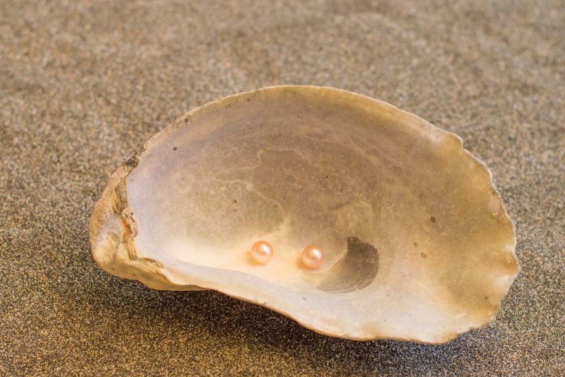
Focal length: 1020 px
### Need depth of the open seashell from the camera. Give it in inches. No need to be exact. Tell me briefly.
Depth: 10 in.

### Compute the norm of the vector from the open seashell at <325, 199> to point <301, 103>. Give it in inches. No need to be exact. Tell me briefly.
Around 1 in, point to point.

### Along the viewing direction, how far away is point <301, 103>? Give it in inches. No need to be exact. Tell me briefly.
10 in.

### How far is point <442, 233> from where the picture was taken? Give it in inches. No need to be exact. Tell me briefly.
Roughly 10 in from the viewpoint.

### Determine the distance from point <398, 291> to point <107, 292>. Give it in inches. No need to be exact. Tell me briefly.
3 in or so.

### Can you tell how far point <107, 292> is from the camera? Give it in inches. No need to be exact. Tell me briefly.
Point <107, 292> sits about 10 in away.

